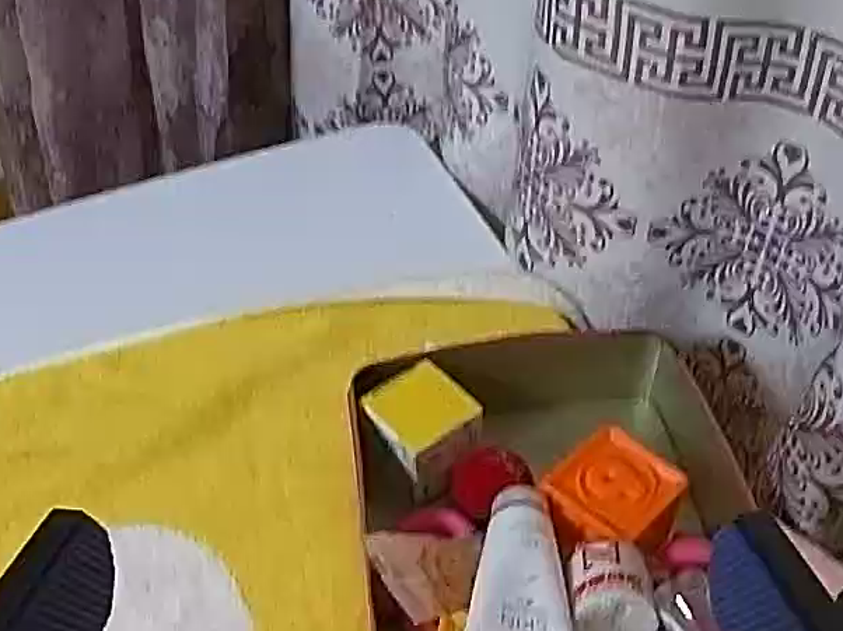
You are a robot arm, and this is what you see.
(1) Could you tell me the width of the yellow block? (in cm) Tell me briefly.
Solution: 4.7 centimeters, roughly.
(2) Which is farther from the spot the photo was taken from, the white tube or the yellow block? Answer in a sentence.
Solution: The yellow block is the farther one.
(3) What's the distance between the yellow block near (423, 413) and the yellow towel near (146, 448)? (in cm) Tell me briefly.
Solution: ~16.9 centimeters
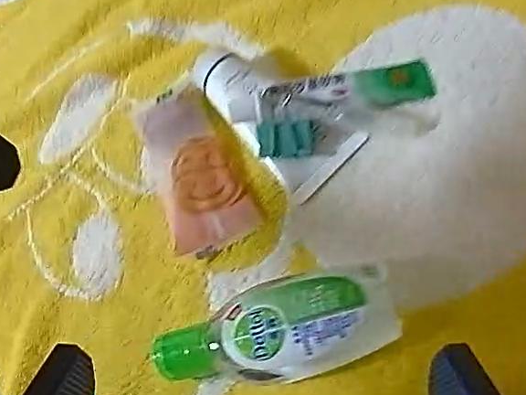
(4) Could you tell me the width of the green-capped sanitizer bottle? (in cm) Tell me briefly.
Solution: 4.0 centimeters, roughly.
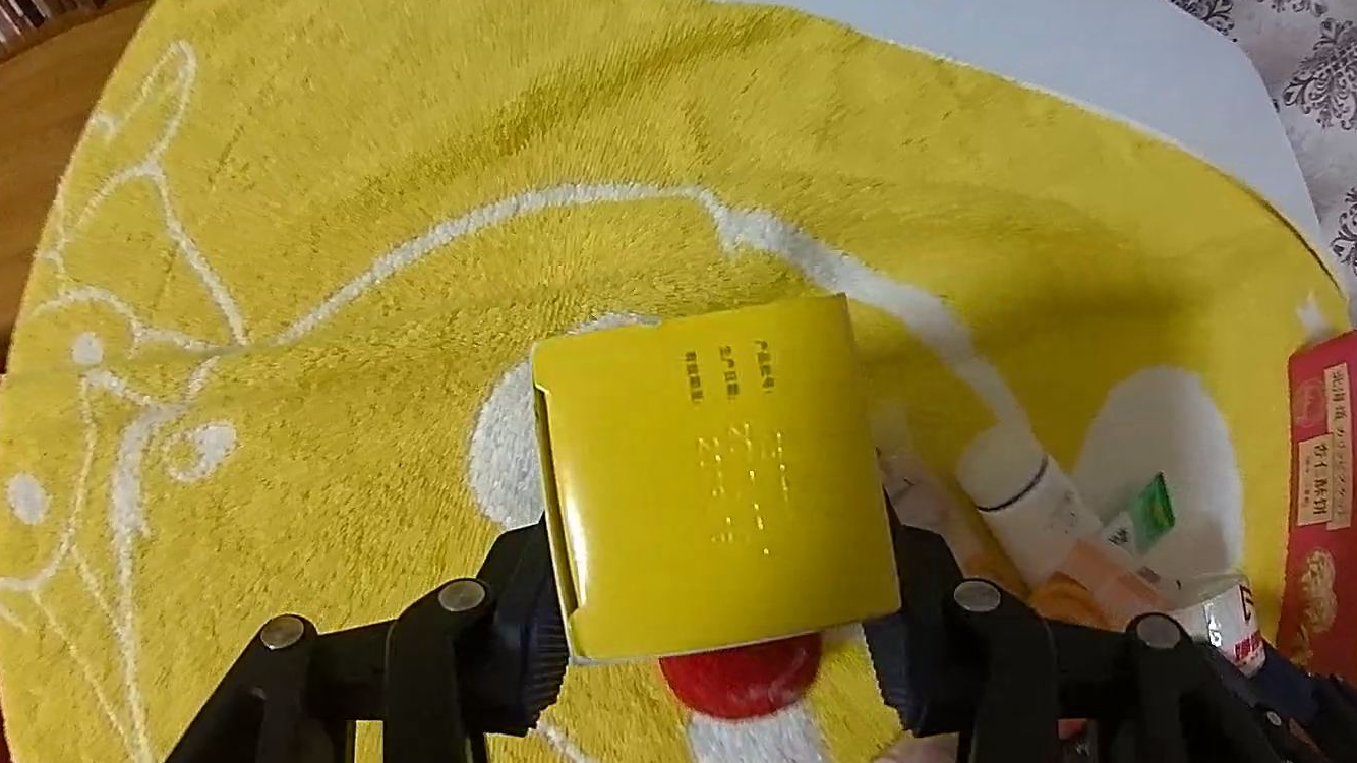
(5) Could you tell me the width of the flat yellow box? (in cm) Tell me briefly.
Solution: 4.6 centimeters, roughly.
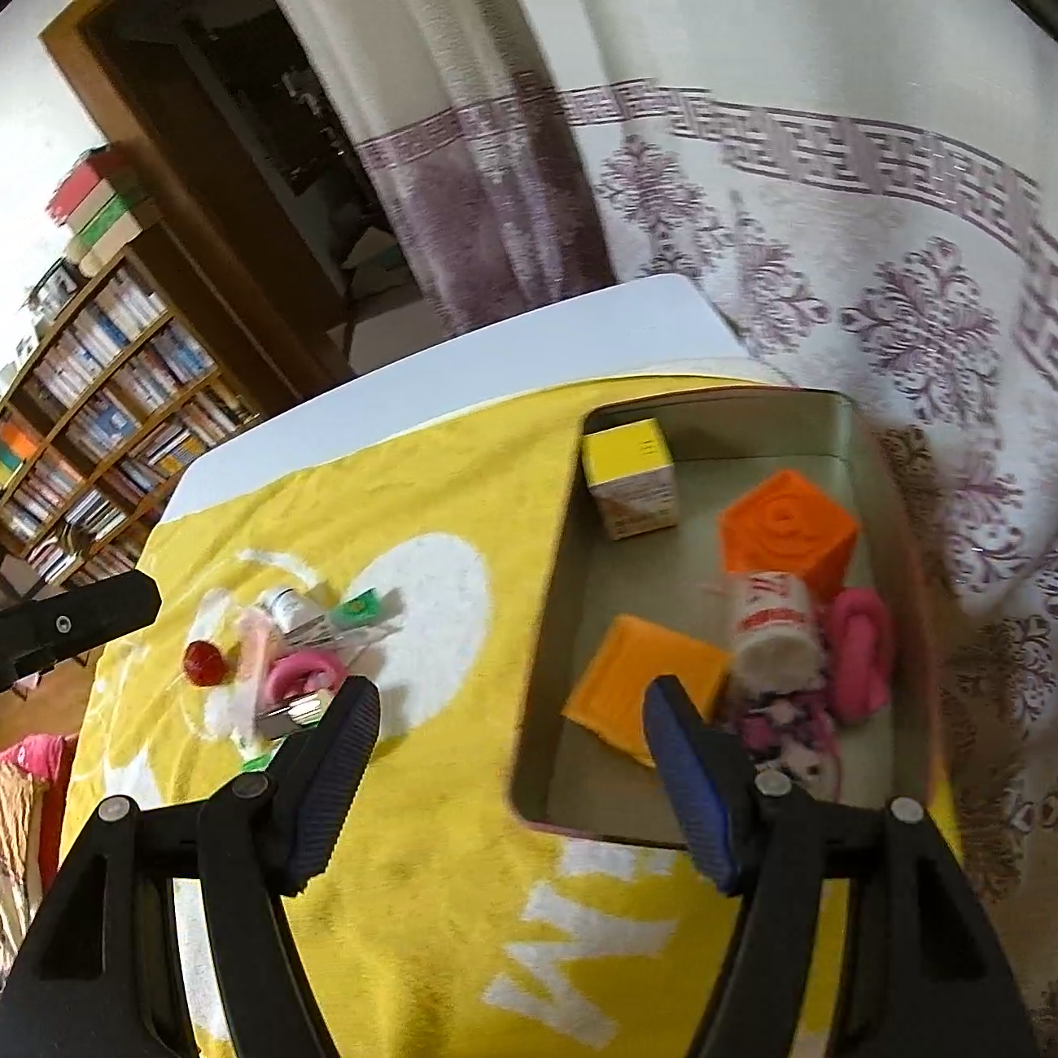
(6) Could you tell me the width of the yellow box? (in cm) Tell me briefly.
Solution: 4.9 centimeters, roughly.
